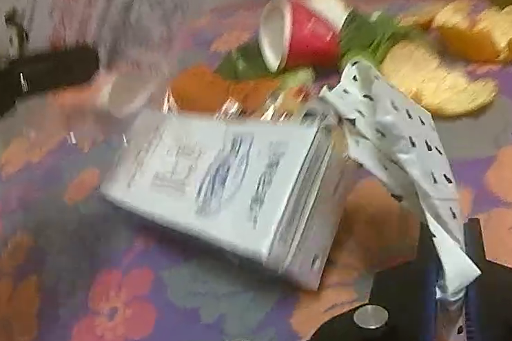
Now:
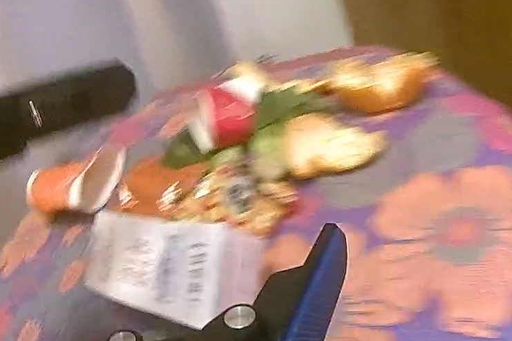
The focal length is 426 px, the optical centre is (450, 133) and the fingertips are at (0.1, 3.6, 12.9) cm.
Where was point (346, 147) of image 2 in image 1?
[449, 90]
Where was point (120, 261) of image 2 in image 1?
[155, 172]
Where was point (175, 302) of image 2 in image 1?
[225, 218]
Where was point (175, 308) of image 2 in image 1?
[224, 224]
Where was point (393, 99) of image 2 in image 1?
[504, 50]
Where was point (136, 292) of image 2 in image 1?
[173, 205]
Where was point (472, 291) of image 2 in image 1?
out of view
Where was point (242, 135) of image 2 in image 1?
[323, 56]
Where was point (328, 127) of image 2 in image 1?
[426, 66]
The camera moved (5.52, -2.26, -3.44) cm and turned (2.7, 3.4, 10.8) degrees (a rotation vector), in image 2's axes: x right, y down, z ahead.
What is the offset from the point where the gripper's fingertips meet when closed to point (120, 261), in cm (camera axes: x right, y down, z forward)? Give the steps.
Same point in image 1: (155, 172)
Lens distortion: too large to triangulate
Depth by eye ≈ 18.6 cm
Right of the camera ≈ -19.4 cm
Down from the camera ≈ 7.6 cm
Offset = (right, down, depth) − fingertips = (-19.4, 7.6, 18.6) − (0.1, 3.6, 12.9) = (-19.5, 4.0, 5.7) cm
Would closing now pinch that exact spot? no
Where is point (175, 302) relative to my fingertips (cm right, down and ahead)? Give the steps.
Same point in image 1: (225, 218)
Lens distortion: too large to triangulate
Depth by eye ≈ 16.2 cm
Right of the camera ≈ -13.3 cm
Down from the camera ≈ 8.2 cm
Offset = (right, down, depth) − fingertips = (-13.3, 8.2, 16.2) − (0.1, 3.6, 12.9) = (-13.4, 4.6, 3.3) cm
Would closing now pinch that exact spot? no
